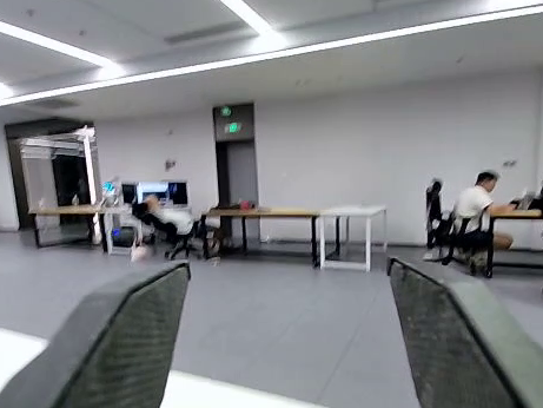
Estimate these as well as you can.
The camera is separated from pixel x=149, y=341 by 7.7 cm.
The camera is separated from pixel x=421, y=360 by 7.6 cm.
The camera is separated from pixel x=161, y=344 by 8.4 cm.
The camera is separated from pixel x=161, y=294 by 8.4 cm.
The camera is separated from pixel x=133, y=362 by 7.1 cm.
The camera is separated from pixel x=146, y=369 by 7.6 cm.
